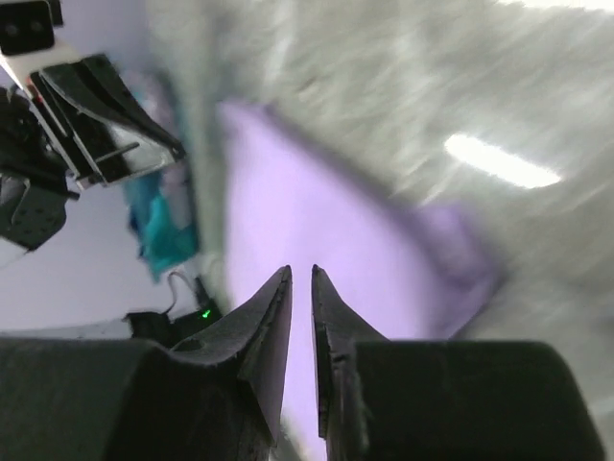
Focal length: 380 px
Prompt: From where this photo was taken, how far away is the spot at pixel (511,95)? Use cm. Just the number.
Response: 12.6

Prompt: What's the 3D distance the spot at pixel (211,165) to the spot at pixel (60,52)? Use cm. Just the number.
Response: 18.8

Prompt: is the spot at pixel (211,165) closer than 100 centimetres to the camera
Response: Yes.

